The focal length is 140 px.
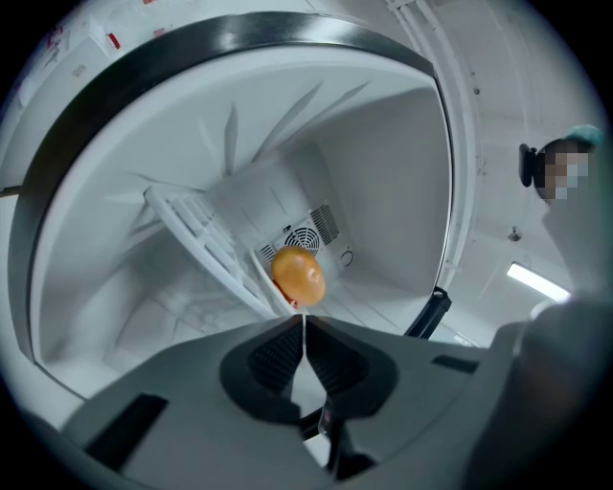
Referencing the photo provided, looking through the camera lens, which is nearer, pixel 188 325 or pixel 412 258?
pixel 188 325

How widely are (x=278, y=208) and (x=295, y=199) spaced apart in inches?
1.44

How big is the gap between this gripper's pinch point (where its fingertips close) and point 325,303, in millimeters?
273

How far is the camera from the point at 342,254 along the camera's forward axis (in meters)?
0.36

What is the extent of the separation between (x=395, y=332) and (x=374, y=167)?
0.30 meters

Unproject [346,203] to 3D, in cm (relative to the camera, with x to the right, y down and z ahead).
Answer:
(8.7, -9.1, 30.1)

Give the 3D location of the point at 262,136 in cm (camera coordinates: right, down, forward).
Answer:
(-3.1, -7.8, 8.7)

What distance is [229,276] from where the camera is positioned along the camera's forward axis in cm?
7.6

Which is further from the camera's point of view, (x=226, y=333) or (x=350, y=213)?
(x=350, y=213)

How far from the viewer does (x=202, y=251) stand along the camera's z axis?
65 mm

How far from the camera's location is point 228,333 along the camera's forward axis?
69 mm

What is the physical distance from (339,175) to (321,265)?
203 mm

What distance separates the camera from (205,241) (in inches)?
2.99

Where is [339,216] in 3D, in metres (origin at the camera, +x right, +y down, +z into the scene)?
(0.076, -0.064, 0.319)

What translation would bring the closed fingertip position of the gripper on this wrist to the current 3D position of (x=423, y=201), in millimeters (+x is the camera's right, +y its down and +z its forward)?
(155, -114, 53)

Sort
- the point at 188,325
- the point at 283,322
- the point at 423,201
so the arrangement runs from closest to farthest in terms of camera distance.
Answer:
the point at 283,322 < the point at 423,201 < the point at 188,325

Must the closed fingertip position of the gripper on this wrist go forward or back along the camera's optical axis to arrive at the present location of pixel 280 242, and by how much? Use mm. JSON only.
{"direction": "forward", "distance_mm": 160}

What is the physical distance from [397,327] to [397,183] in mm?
268

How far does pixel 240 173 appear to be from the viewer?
20.0 cm

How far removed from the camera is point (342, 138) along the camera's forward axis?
0.641 ft

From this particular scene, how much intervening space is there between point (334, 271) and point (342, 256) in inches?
1.76

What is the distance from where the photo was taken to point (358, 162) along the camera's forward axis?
0.682ft

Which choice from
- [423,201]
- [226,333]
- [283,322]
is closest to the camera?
[226,333]

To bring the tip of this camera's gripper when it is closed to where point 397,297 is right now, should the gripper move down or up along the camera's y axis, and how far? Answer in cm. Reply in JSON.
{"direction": "down", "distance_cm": 6.5}

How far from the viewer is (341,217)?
324mm

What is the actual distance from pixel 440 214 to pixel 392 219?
8.4 cm

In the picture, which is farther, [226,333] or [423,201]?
[423,201]
